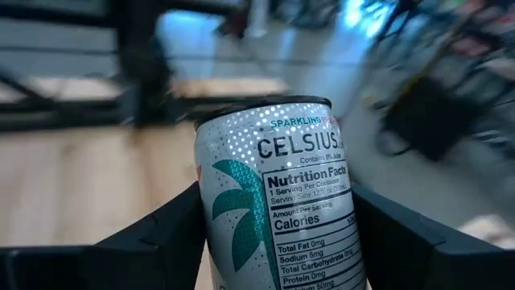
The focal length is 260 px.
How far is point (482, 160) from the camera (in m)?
2.431
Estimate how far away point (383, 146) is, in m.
2.218
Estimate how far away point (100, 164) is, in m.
0.445
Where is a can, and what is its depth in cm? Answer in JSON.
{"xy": [278, 200], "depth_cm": 7.7}
